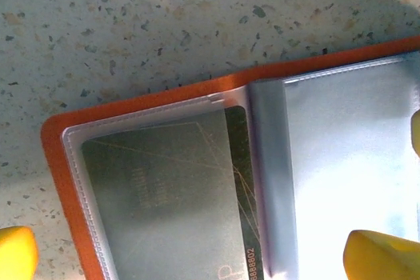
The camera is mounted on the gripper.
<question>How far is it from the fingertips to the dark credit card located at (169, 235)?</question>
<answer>The gap is 0.019 meters.</answer>
